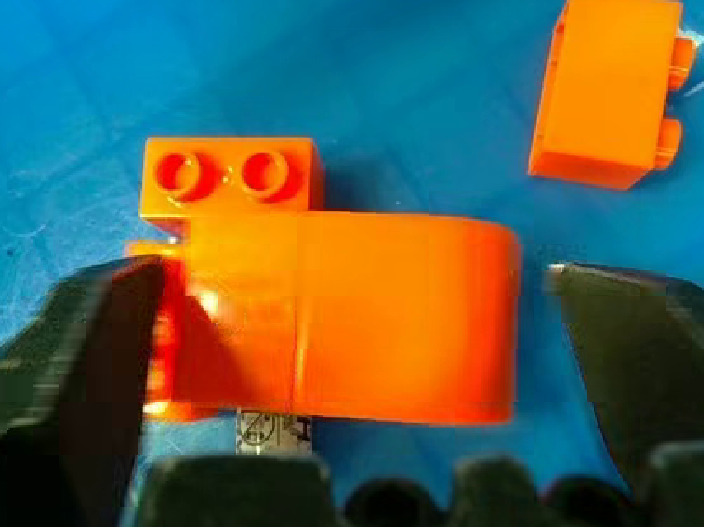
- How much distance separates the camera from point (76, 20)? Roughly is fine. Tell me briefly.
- Point (76, 20) sits 140 millimetres from the camera.
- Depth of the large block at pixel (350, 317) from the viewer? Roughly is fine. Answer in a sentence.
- As far as I can tell, the large block at pixel (350, 317) is 93 millimetres from the camera.
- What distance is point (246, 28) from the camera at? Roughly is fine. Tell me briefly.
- The image puts point (246, 28) at a depth of 136 millimetres.
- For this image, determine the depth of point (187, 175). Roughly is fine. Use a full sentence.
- The distance between the camera and point (187, 175) comes out to 111 millimetres.
